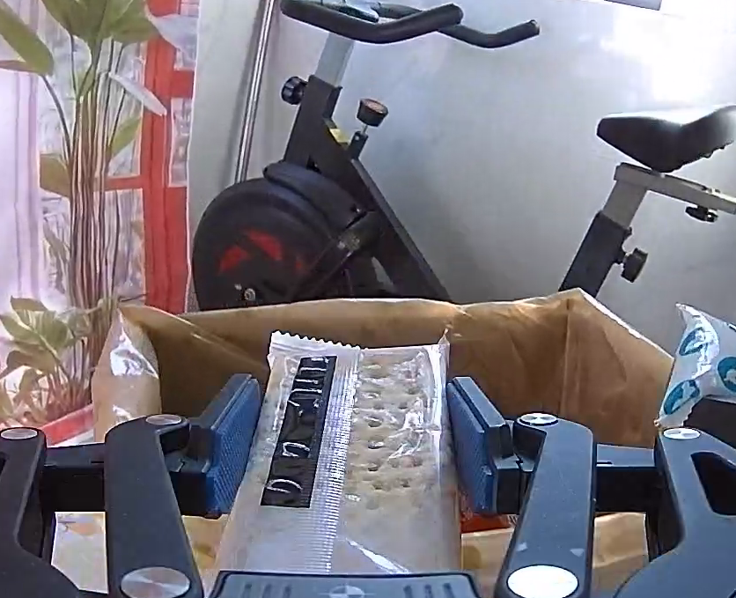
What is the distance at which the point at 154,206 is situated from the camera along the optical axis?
992mm

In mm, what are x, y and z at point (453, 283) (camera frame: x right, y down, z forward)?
(190, -34, 1458)

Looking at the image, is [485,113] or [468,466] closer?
[468,466]

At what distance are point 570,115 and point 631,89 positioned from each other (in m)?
0.13

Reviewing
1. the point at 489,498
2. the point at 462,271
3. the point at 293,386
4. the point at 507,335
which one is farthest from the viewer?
the point at 462,271

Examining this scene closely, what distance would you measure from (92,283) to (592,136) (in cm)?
93.2

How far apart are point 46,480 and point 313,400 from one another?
2.34 inches

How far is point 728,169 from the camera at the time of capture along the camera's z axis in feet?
3.48

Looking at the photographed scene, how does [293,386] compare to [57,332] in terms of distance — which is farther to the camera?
[57,332]

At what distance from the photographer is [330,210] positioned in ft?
3.99

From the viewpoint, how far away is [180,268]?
1.08 m

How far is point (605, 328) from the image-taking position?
1.319 feet

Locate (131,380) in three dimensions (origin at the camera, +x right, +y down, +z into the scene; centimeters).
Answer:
(-11.3, 4.1, 30.1)

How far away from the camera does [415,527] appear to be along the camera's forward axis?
111 mm

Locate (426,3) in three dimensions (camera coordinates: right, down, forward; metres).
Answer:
(0.125, -0.610, 1.270)

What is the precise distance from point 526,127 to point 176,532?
1.29 metres

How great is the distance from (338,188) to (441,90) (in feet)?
1.13

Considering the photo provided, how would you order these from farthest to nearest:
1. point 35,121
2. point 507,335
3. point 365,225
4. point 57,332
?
1. point 365,225
2. point 57,332
3. point 35,121
4. point 507,335

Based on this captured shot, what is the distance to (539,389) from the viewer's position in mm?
436

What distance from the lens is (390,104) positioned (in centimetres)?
141.2

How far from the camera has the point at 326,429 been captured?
128 millimetres

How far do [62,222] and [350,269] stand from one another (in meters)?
0.55

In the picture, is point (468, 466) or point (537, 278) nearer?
point (468, 466)
